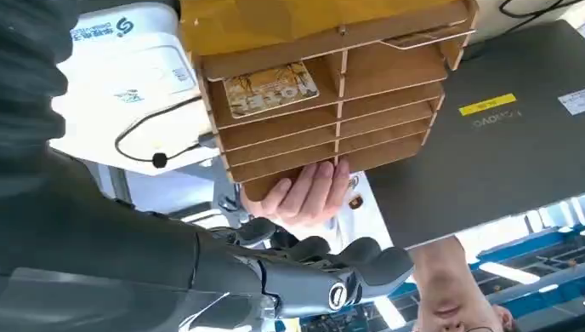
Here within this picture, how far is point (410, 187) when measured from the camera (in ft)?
1.381

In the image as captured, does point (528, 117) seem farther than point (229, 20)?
Yes

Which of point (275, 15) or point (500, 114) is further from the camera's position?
point (500, 114)

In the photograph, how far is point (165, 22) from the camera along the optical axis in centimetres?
23.9

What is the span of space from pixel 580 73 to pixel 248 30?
18.34 inches

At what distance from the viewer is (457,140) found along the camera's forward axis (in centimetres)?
44.1

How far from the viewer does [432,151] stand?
0.439 metres

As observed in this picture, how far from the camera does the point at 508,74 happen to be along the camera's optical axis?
477 mm

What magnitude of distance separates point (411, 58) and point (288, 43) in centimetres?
12.2

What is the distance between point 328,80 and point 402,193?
7.44 inches

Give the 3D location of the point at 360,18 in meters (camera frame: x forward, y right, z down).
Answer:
(0.247, 0.047, -0.102)

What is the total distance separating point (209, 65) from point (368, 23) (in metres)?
0.111

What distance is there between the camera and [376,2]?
250 mm

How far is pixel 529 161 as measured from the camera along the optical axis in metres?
0.414

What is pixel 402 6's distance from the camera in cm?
25.1

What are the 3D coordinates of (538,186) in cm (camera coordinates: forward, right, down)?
(39.8, 27.8, 2.3)

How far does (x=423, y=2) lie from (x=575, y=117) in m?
0.316

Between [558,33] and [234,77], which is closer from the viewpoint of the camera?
[234,77]

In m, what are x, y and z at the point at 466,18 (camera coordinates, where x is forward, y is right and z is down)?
(0.255, 0.126, -0.107)

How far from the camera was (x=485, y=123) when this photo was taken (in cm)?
44.7
